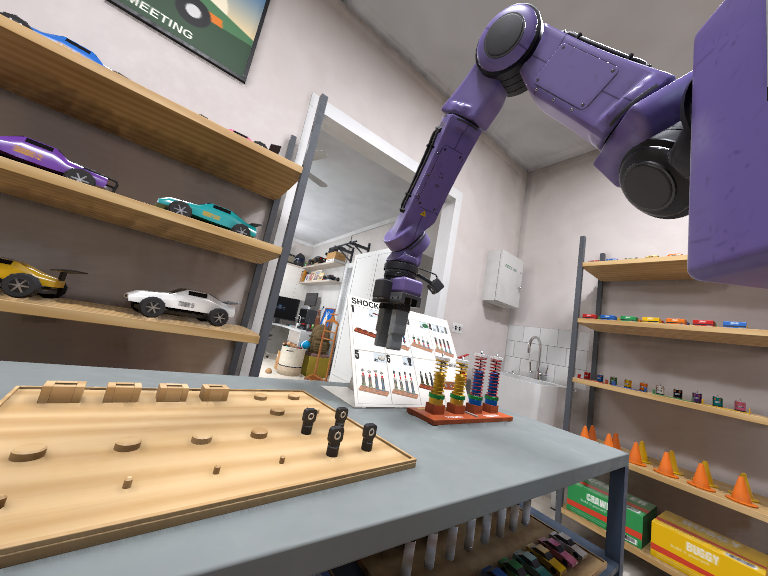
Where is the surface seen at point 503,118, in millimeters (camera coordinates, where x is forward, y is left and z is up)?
(2440, -1011, 1434)

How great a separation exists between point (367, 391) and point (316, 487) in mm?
384

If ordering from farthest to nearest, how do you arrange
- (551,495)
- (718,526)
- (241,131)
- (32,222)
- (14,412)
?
(551,495) → (718,526) → (241,131) → (32,222) → (14,412)

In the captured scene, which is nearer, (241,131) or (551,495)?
(241,131)

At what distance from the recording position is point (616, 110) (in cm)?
33.9

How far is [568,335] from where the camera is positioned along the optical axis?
7.845 ft

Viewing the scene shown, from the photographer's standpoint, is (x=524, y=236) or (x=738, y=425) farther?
(x=524, y=236)

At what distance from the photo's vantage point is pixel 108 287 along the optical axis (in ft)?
3.788

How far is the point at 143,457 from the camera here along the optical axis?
0.296 m

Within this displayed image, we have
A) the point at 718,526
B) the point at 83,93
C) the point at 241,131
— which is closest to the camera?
the point at 83,93

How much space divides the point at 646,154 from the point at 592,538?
8.125 feet

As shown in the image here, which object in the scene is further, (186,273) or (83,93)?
(186,273)

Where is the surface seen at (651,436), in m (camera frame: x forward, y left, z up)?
(1.869, -1.733, -0.962)

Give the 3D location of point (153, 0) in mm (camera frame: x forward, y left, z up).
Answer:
(1243, 993, 1239)

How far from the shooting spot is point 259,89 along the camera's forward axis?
4.924 feet

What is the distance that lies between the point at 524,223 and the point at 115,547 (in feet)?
10.880

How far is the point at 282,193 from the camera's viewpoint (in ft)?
4.648

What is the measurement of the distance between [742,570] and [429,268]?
3128mm

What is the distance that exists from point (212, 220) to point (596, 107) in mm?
1206

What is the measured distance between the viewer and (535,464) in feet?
1.706

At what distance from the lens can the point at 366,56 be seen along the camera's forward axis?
6.216ft

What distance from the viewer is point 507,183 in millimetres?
2856

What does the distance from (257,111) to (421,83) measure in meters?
1.327
